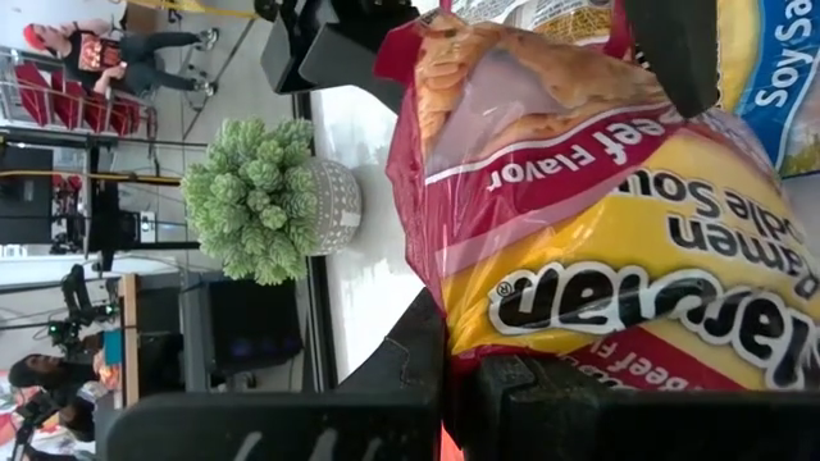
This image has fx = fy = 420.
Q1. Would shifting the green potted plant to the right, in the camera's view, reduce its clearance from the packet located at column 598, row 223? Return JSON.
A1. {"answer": "yes"}

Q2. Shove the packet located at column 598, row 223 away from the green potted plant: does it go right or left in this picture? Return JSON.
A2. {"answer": "right"}

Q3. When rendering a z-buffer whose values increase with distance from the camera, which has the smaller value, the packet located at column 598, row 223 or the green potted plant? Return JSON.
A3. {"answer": "the packet"}

